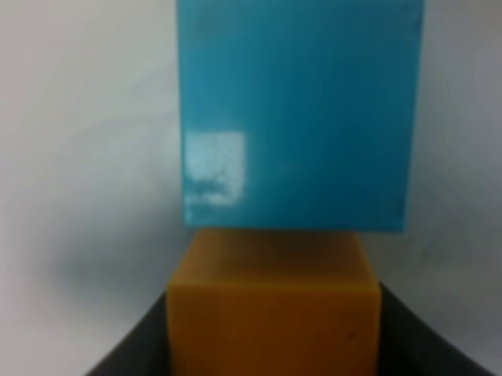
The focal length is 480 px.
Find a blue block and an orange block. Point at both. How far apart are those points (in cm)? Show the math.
Blue block: pixel (299, 88), depth ~ 8.3 cm
Orange block: pixel (265, 303), depth ~ 9.5 cm
Difference in the image plane ~ 4.1 cm
Depth difference = 9.5 - 8.3 = 1.2 cm
Distance = sqrt(difference in the image plane**2 + depth difference**2) = sqrt(4.1**2 + 1.2**2) = 4.3 cm
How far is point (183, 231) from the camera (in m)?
0.144
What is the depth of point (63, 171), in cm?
14.3
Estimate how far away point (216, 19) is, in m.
0.080
